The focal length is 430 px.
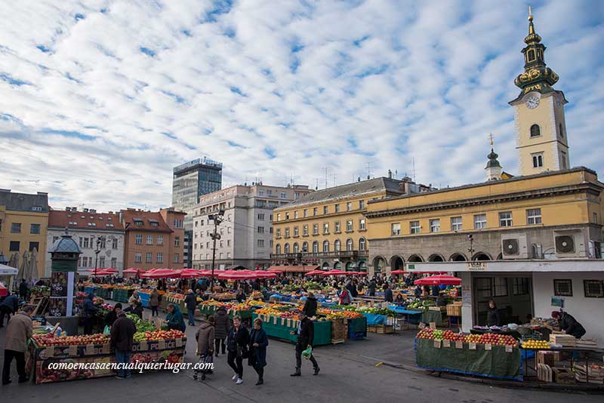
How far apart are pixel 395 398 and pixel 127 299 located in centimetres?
2683

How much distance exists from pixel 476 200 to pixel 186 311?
104 ft

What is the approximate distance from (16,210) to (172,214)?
2295cm

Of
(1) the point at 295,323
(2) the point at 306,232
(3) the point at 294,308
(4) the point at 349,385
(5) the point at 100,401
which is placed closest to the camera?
(5) the point at 100,401

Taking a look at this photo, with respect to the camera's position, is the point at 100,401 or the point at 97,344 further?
the point at 97,344

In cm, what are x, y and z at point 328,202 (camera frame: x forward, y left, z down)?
(6769, -426, 18)

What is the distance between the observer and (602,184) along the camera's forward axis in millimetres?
38625

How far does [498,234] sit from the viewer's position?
4178 centimetres

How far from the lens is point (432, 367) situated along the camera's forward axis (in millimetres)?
11594

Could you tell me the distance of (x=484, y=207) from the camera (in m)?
43.2

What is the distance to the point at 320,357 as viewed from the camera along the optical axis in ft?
46.0

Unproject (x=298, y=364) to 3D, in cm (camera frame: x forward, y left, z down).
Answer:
(1145, 9, 440)

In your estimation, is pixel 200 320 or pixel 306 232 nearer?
pixel 200 320

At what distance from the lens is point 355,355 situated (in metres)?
14.3

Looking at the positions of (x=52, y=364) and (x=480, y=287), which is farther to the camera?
(x=480, y=287)

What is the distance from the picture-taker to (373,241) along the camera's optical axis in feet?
177

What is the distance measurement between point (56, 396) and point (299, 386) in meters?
5.35

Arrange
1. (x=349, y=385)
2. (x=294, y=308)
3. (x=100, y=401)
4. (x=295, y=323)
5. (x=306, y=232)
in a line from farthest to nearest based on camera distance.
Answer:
(x=306, y=232)
(x=294, y=308)
(x=295, y=323)
(x=349, y=385)
(x=100, y=401)

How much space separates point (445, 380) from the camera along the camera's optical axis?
1116 cm

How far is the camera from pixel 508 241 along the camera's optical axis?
17.2 meters

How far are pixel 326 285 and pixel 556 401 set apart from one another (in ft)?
103

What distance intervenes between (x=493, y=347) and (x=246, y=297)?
18.5 meters

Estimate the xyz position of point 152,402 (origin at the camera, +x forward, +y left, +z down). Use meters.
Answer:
(8.80, 3.08, 4.16)
